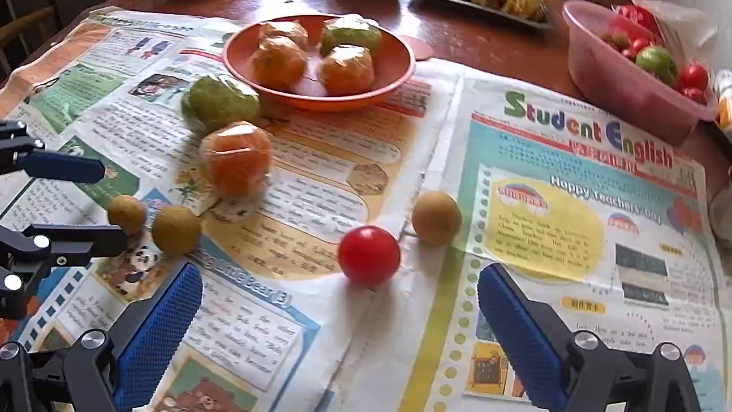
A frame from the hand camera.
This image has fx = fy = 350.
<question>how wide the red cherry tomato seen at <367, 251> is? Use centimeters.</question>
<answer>2.6 cm</answer>
